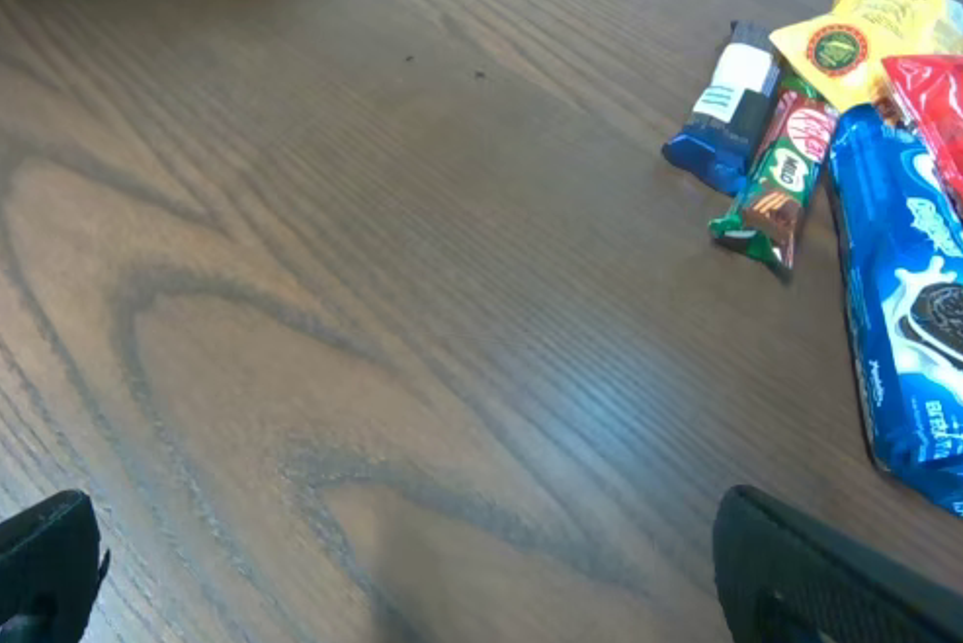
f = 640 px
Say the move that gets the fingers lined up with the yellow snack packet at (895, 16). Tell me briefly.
Go 26 cm right and 7 cm up.

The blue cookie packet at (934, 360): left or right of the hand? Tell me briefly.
right

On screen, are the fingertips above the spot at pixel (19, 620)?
Yes.

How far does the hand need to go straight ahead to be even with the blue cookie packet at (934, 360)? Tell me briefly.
Approximately 11 cm.

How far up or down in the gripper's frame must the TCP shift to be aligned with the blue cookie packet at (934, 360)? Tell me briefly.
It's 3 cm down in the gripper's frame.

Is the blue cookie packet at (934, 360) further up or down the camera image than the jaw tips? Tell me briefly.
The blue cookie packet at (934, 360) is further up in the camera image.

